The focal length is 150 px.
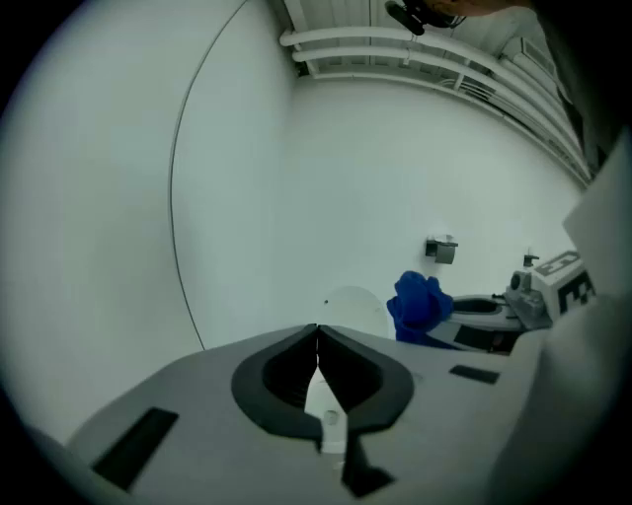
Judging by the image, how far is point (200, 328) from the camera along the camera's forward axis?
0.476m

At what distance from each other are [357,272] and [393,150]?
89.5 cm

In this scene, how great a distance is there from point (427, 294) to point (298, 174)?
110.8 centimetres

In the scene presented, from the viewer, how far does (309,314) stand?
3.279 feet

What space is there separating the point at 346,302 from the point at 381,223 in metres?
0.550

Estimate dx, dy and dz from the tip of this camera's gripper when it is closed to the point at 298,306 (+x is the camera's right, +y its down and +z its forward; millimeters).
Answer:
(-126, 328, 907)

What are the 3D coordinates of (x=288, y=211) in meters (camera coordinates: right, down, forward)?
(-0.189, -0.293, 1.030)

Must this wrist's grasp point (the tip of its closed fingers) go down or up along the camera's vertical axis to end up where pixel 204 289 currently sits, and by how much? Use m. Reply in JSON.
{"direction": "down", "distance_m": 0.091}

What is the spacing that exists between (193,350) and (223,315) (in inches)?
8.49

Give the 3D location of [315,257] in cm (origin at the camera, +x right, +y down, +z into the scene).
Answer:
(0.1, 3.6, 99.2)

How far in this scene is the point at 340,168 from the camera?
3.092ft

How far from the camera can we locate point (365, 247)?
3.019 ft

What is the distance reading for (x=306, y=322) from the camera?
1003mm

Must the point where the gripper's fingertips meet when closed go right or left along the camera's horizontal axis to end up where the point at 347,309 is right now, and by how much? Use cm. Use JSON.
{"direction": "right", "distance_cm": 14.3}

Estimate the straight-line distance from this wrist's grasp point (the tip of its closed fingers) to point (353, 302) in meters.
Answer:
0.614

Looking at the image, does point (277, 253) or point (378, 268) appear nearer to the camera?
point (378, 268)

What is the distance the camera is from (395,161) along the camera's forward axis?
33.67 inches

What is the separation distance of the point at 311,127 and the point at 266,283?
1257mm

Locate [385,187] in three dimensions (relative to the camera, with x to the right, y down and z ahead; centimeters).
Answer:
(46.0, -42.6, 88.0)

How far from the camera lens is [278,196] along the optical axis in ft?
3.423

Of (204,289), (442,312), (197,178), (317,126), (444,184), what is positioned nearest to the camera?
(442,312)

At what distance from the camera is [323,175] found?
3.184 feet

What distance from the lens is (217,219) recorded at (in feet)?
1.735

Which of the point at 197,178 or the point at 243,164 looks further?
the point at 243,164

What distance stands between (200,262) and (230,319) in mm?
359

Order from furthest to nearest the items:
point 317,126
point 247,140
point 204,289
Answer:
1. point 317,126
2. point 247,140
3. point 204,289
